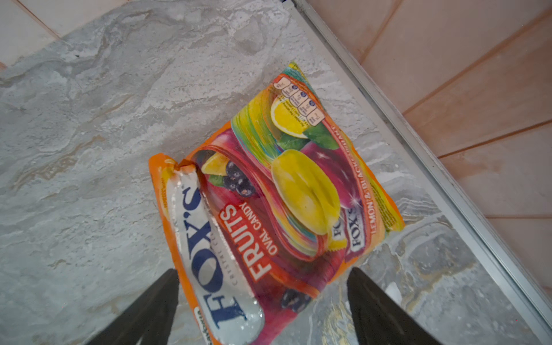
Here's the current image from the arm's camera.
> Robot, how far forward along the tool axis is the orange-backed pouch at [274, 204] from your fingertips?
Around 0.033 m.
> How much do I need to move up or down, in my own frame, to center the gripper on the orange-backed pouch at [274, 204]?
0.019 m up.
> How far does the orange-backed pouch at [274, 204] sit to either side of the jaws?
0.005 m to the right.
